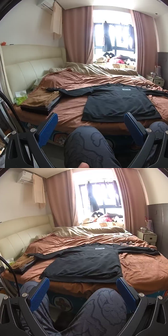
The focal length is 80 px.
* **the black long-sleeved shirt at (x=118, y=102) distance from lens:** 0.547 m.
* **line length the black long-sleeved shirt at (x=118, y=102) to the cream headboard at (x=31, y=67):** 1.086 m.
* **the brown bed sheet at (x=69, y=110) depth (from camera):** 0.501 m.
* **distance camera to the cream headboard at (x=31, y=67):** 0.893 m.
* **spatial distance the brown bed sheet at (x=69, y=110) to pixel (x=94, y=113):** 0.174 m.
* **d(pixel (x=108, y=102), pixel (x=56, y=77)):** 0.755 m.
